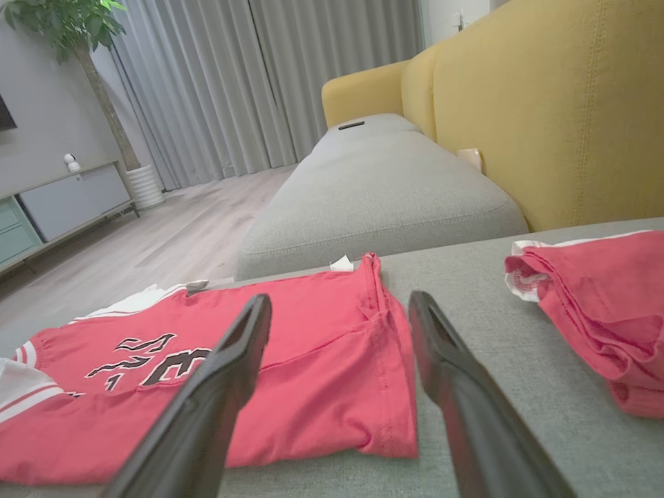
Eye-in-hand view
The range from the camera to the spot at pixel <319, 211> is 70.1 cm.
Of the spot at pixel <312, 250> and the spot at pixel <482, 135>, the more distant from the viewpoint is the spot at pixel <482, 135>.
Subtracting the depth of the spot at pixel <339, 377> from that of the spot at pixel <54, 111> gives 254.3 cm.
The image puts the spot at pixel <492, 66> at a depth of 74.5 cm.
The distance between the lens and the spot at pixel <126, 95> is 367.5 cm.
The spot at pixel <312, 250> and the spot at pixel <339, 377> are 42.5 cm apart.
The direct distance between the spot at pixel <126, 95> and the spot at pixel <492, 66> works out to 403.3 cm.
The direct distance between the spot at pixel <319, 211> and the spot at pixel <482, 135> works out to 48.1 cm.
